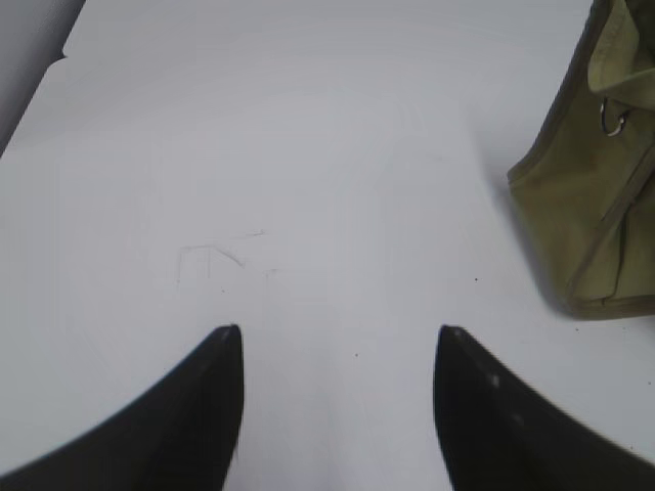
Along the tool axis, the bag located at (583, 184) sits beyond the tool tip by 10.2 inches.
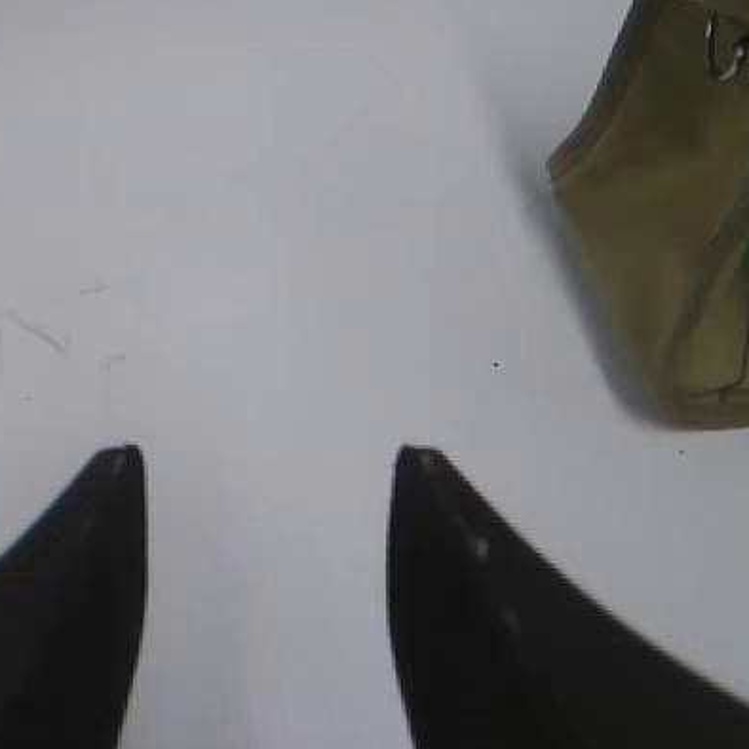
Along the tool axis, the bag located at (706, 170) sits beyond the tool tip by 9.9 inches.
